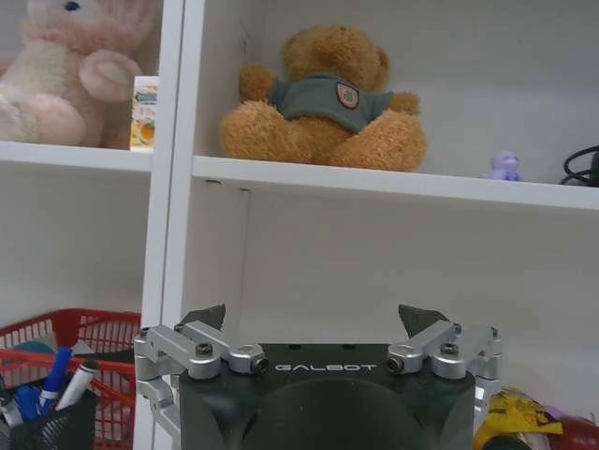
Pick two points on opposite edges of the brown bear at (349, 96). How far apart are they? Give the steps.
Actual size ≈ 22.3 cm
Opposite edges: (240, 88), (418, 102)
Apparent size = sqrt((418 - 240)^2 + (102 - 88)^2) = 179 px
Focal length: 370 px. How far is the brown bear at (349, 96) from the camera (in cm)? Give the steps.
Distance from the camera = focal length * actual size / apparent size = 370 * 22.3 / 179 = 46.1 cm
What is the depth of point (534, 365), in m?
0.543
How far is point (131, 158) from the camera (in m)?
0.338
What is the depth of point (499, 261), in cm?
54.1
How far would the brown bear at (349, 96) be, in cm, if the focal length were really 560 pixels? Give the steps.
Distance from the camera = focal length * actual size / apparent size = 560 * 22.3 / 179 = 69.8 cm
